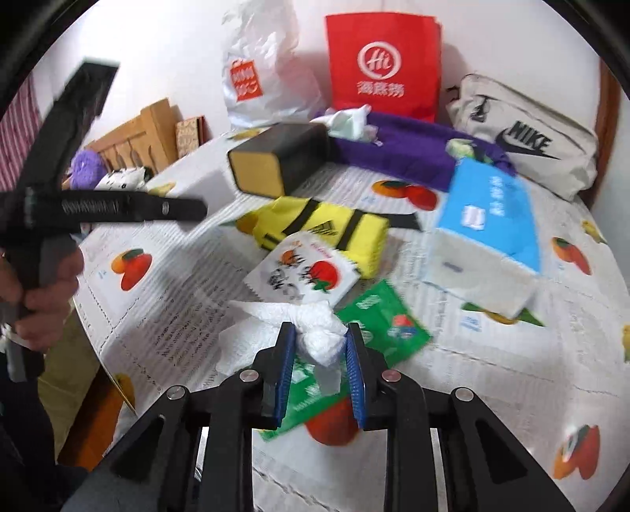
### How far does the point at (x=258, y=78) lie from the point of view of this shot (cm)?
37.8 cm

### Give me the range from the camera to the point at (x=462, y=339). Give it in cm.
14.4 cm

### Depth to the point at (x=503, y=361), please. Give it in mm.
126 mm

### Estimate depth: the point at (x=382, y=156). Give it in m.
0.285 m

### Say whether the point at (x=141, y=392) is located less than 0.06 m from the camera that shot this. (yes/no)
No

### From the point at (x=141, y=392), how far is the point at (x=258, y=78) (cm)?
54.9 cm

